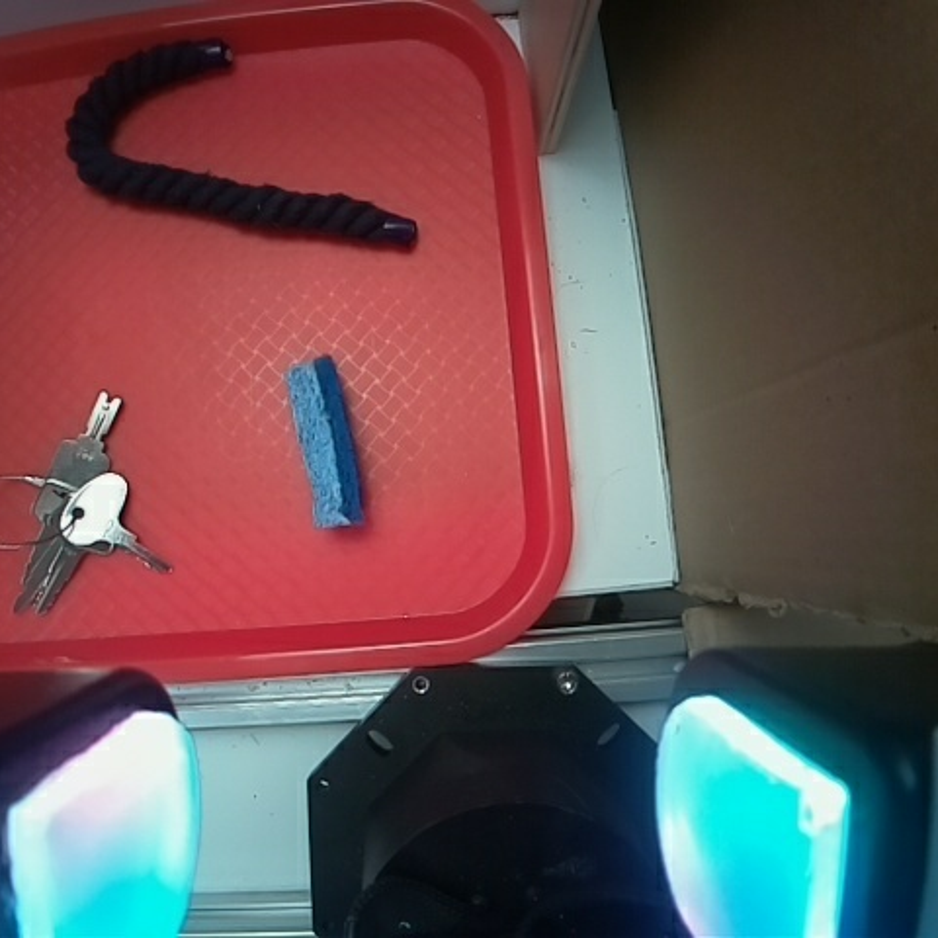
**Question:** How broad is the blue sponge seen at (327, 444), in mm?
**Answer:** 23 mm

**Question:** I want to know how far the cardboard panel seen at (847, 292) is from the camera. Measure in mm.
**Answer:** 165 mm

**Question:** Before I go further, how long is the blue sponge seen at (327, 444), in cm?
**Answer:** 7.3 cm

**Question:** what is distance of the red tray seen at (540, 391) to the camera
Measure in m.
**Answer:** 0.280 m

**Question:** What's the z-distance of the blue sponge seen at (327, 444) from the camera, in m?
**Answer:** 0.274 m

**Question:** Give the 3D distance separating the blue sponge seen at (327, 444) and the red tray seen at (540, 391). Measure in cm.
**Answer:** 9.5 cm

